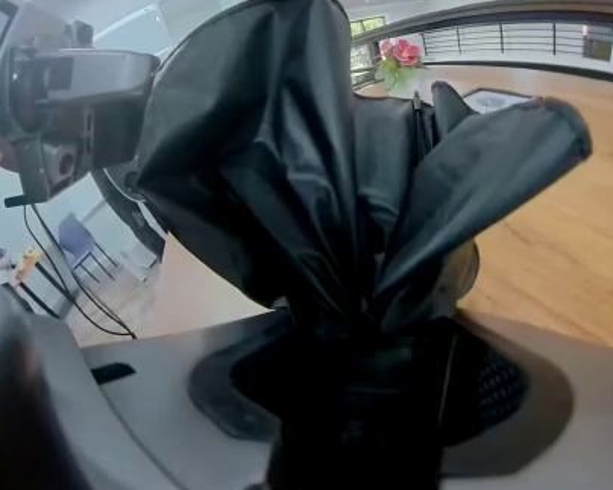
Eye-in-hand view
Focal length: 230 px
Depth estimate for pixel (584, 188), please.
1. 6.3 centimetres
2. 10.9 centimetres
2
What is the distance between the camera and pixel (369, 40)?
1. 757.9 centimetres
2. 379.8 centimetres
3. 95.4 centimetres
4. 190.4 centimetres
3
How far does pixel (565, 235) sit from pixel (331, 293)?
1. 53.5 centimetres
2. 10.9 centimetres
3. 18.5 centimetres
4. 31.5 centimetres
3
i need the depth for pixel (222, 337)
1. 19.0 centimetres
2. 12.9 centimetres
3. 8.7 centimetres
3
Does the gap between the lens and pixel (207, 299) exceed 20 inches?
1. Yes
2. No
2
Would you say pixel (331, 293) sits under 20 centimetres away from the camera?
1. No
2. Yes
2
